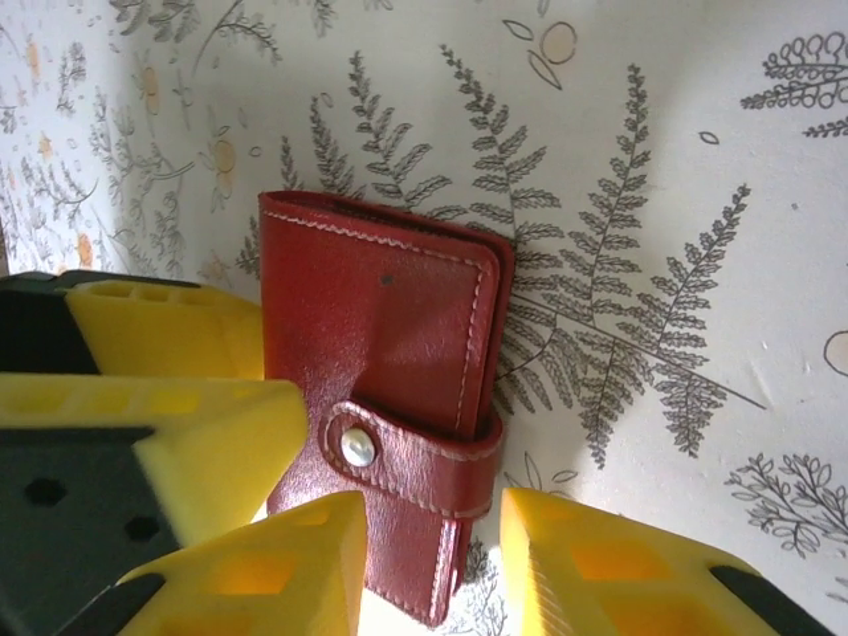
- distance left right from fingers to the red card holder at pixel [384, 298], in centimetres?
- Roughly 1.0 centimetres to the left.
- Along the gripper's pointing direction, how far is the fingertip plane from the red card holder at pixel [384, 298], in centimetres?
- It's 3.5 centimetres.
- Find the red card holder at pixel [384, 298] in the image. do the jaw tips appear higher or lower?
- The jaw tips are lower in the image.
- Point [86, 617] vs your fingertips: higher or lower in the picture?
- In the picture, point [86, 617] appears lower than the fingertips.
